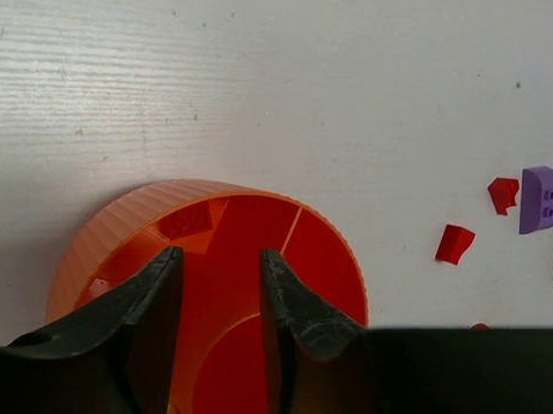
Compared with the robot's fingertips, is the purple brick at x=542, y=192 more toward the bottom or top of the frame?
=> top
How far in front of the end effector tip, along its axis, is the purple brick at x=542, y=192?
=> 19.0 cm
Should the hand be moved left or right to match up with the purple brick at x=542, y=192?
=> right
